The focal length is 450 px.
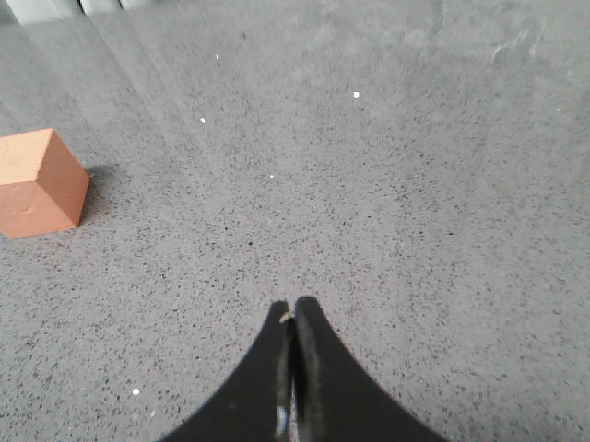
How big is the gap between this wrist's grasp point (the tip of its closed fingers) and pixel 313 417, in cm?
4.7

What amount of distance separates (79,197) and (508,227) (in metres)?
0.347

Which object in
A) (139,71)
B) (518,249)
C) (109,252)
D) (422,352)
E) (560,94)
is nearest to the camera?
(422,352)

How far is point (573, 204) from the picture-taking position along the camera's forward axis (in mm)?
330

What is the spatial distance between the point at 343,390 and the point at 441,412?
0.214 metres

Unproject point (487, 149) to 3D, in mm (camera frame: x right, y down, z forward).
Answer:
(160, -50, 376)

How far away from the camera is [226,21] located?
1.884 feet

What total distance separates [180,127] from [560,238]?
1.123ft

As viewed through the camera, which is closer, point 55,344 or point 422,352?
point 422,352

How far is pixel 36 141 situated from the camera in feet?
1.209

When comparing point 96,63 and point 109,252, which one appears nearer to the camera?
point 109,252

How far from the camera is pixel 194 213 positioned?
0.379 m

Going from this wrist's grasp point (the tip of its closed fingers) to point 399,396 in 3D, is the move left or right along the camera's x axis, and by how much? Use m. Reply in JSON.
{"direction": "right", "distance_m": 0.059}

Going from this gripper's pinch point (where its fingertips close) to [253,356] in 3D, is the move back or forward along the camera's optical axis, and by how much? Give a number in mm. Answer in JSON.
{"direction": "back", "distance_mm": 31}

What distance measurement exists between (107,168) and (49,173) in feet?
0.239

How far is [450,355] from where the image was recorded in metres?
0.275

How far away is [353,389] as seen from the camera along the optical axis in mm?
74

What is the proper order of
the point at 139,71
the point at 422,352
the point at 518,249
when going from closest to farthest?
1. the point at 422,352
2. the point at 518,249
3. the point at 139,71

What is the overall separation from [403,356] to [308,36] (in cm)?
38.4

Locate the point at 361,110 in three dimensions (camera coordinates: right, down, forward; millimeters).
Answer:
(66, -95, 431)

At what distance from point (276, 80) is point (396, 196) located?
20.3cm

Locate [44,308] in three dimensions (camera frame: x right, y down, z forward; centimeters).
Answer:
(-18.3, 7.3, 34.0)

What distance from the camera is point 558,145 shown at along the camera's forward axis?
0.368 meters

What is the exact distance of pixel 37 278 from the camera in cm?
35.9

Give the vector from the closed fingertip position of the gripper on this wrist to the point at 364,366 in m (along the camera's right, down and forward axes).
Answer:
(0.041, 0.064, 0.161)

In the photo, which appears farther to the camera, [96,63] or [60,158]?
[96,63]

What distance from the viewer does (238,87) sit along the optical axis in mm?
482
